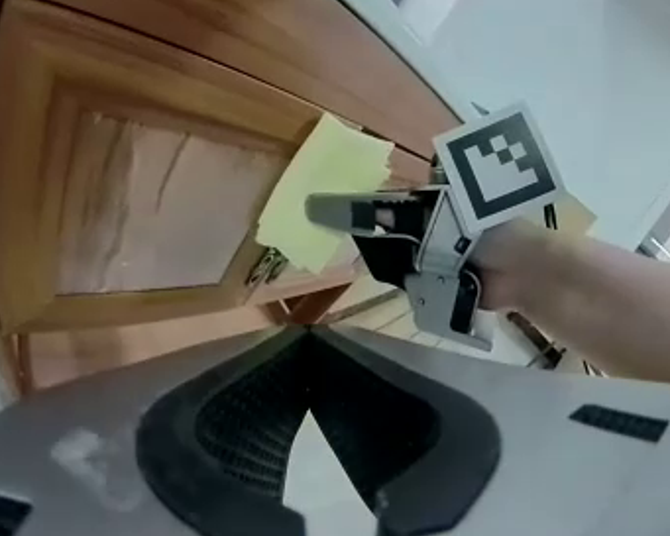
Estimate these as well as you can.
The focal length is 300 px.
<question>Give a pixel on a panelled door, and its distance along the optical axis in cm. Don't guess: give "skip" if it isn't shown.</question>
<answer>[126, 193], 17 cm</answer>
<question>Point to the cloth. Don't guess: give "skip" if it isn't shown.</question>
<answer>[329, 158]</answer>
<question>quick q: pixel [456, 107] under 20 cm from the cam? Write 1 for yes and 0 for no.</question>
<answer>0</answer>
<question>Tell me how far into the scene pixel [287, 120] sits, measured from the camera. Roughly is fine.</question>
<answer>It's roughly 20 cm from the lens.</answer>
